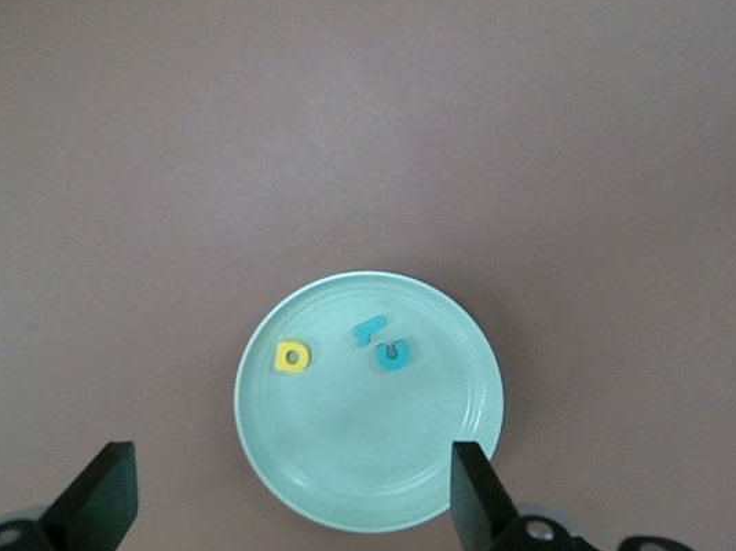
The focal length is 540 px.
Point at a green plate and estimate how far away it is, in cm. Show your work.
Position in the image: (347, 437)
Opposite edges: (282, 499), (451, 300)
Span in the image = √((451 − 282)² + (499 − 300)²) = 261 px
Physical span ≈ 19.7 cm
Depth = focal length × physical span / span in the image = 540 × 19.7 / 261 = 40.8 cm
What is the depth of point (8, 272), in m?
0.427
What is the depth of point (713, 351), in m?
0.402
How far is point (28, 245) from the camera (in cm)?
42.4
